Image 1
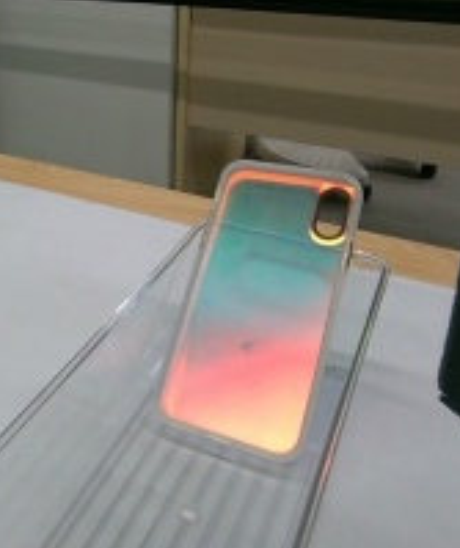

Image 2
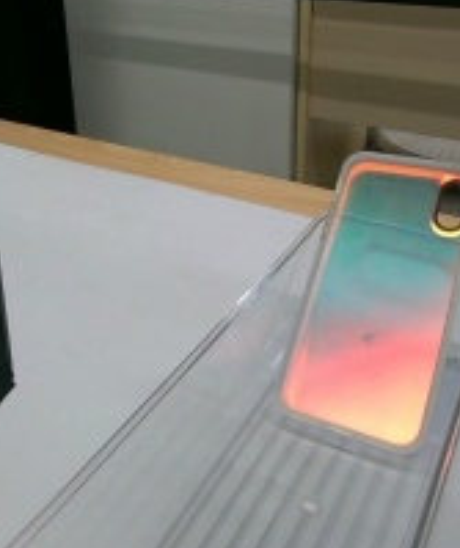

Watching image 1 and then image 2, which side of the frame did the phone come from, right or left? Left
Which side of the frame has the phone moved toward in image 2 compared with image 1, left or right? Right
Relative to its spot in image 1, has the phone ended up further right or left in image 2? Right
